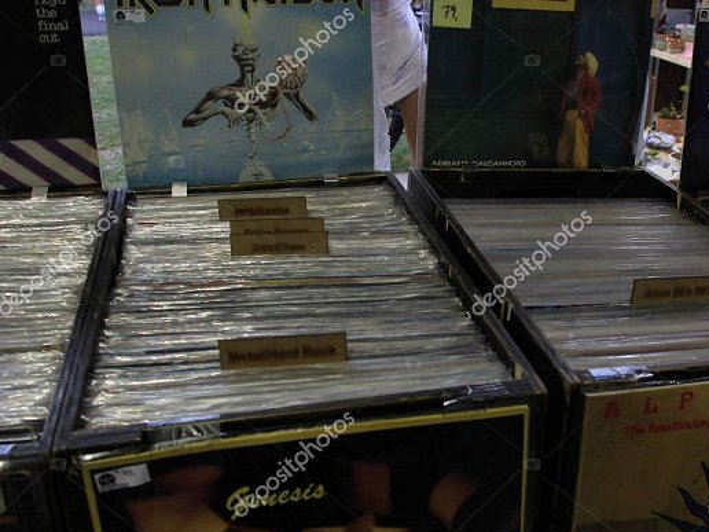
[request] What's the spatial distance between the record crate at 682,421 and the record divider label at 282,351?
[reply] 33.0 cm
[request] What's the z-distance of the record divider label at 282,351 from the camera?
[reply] 104.5 cm
